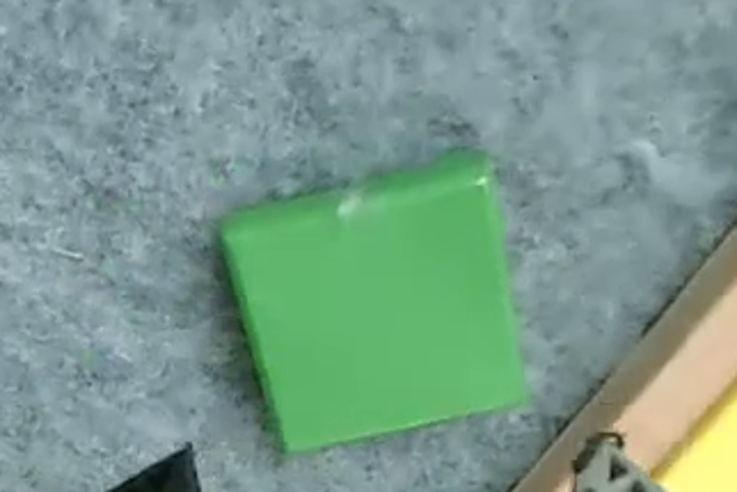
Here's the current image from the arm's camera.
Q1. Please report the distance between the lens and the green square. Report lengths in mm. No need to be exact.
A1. Roughly 140 mm

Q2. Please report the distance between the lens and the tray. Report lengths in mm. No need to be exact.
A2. Roughly 143 mm

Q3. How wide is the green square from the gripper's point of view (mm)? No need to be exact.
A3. Roughly 36 mm

